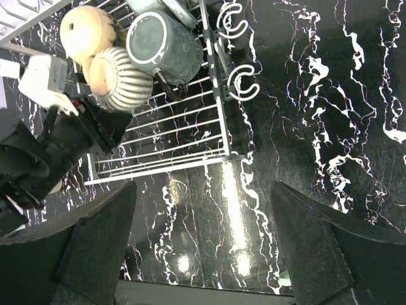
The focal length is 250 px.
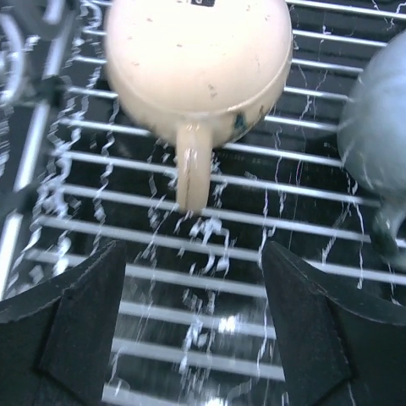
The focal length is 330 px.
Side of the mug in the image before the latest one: left.
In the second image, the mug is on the right.
